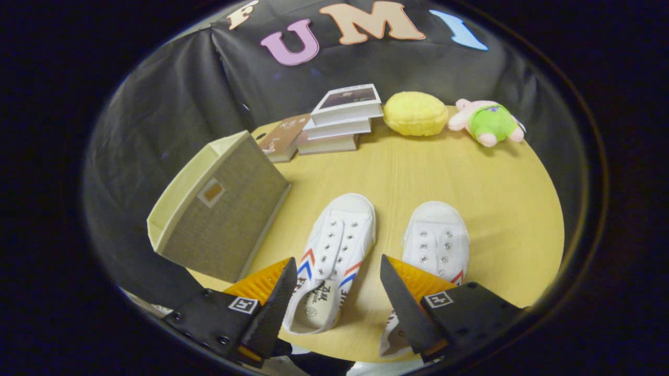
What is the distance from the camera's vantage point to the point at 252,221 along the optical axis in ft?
0.938

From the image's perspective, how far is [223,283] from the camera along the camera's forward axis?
24.2 cm

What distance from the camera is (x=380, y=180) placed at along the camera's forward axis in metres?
0.321

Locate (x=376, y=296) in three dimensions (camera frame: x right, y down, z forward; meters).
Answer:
(0.050, 0.154, 0.184)

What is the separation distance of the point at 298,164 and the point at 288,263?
1.144ft

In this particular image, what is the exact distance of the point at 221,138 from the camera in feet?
2.505

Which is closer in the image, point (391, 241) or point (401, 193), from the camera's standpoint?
point (391, 241)

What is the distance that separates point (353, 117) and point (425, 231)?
12.66 inches

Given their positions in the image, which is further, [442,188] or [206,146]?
[206,146]

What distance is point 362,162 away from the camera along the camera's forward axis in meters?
0.369

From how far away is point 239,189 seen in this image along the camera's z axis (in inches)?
9.94

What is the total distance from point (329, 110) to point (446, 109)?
0.290 metres

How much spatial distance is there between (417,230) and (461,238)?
0.183 feet

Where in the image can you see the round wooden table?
(502,209)

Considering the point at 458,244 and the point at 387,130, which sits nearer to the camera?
the point at 458,244

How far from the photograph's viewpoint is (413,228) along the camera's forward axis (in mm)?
183

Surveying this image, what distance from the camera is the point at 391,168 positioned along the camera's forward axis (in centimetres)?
33.3

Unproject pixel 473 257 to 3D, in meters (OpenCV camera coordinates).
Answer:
(0.192, 0.102, 0.170)
